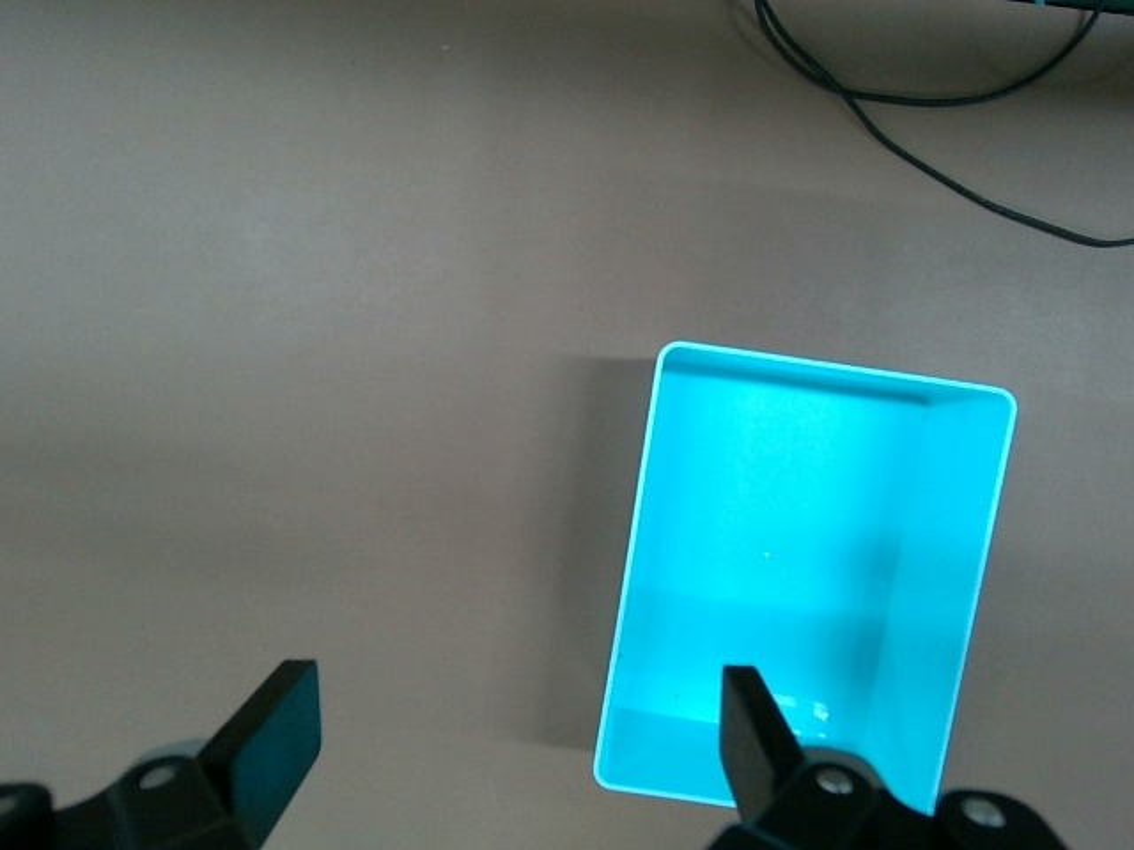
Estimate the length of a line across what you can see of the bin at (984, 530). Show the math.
Physical span: about 25.0 cm
Opposite edges: (626, 561), (974, 615)
Span in pixels = sqrt((974 - 626)^2 + (615 - 561)^2) = 352 px
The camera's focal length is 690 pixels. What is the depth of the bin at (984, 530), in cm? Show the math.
Distance = focal length * physical span / span in pixels = 690 * 25.0 / 352 = 49.0 cm
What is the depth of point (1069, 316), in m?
0.530
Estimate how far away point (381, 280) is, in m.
0.547
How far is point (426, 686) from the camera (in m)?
0.574
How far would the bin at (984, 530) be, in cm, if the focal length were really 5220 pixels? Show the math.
Distance = focal length * physical span / span in pixels = 5220 * 25.0 / 352 = 370.7 cm
